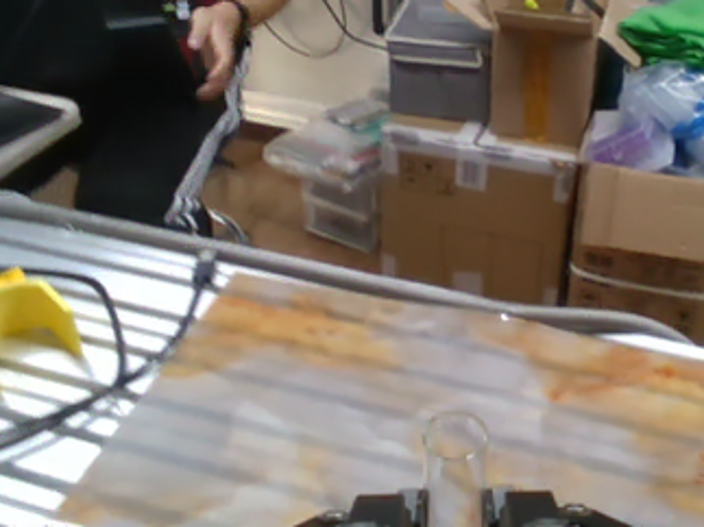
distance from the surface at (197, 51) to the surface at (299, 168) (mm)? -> 754 mm
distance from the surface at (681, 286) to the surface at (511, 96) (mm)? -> 470 mm
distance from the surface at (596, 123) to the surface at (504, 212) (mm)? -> 248 mm
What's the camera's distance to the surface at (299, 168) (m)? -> 2.136 m
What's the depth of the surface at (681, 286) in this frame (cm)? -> 174.0 cm
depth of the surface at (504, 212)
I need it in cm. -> 187.9 cm
